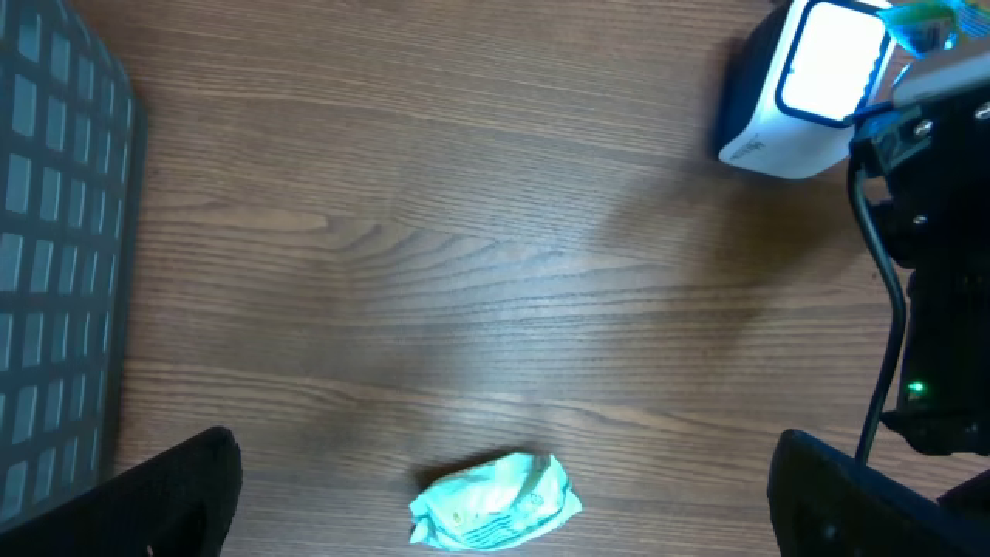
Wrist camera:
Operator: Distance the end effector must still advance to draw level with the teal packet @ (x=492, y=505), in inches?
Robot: 6.8
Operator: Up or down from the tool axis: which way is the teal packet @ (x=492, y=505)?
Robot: down
